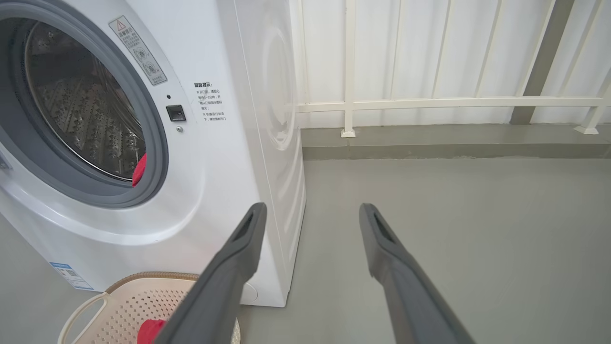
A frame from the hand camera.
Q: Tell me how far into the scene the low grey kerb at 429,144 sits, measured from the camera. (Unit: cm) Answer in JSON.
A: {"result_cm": 110.5}
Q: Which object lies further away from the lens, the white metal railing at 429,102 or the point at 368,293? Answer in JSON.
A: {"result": "white metal railing at 429,102"}
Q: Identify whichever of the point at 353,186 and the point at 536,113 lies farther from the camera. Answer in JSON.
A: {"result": "point at 536,113"}
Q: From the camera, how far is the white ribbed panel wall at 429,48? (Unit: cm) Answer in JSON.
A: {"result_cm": 108.0}
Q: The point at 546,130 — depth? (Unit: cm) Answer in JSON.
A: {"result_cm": 112.8}
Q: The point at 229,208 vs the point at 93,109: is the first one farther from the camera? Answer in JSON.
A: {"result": false}
